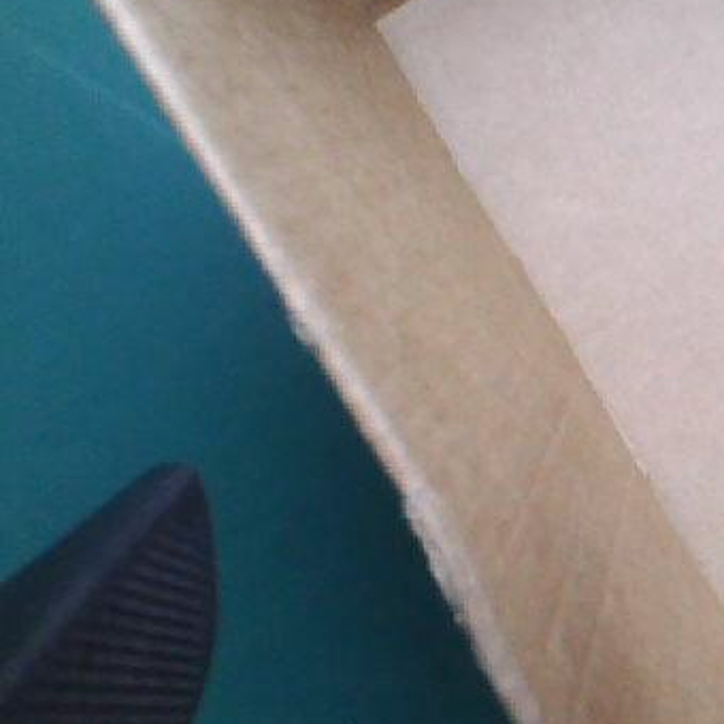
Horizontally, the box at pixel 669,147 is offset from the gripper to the right.
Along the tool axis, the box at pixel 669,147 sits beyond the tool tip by 4.5 in.
